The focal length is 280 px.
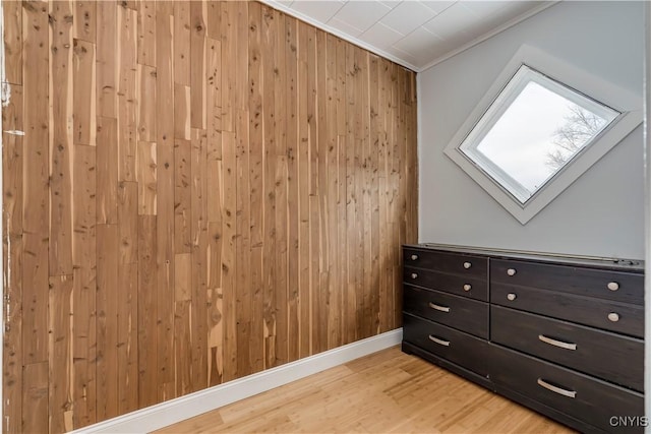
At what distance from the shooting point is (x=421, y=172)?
112 inches

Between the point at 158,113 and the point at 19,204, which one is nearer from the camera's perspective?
the point at 19,204

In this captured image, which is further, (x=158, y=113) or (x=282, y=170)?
(x=282, y=170)

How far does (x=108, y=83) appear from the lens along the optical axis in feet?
4.90

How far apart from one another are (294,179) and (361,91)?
1.05 m

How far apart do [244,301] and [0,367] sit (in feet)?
3.63

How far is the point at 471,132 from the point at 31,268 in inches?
120

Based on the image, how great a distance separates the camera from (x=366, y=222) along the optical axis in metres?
2.47

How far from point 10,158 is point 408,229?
9.03ft

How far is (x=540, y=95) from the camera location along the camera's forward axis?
210cm

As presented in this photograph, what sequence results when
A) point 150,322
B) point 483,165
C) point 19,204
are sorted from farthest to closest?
point 483,165
point 150,322
point 19,204

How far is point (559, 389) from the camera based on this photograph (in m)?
1.58

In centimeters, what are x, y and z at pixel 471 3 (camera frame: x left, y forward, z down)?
(-103, 197, -151)

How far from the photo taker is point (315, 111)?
7.20 feet

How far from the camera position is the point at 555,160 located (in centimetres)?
201

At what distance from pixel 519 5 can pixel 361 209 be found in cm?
185

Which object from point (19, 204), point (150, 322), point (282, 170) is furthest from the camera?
point (282, 170)

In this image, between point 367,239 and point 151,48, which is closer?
point 151,48

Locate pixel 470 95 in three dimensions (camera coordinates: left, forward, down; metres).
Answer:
(-1.27, 2.46, -1.07)

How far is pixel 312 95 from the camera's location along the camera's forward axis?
2180mm

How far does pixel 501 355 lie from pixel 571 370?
0.36 metres

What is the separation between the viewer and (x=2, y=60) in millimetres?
1277

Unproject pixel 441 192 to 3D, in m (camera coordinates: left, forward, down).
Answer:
(-1.11, 2.67, -0.23)
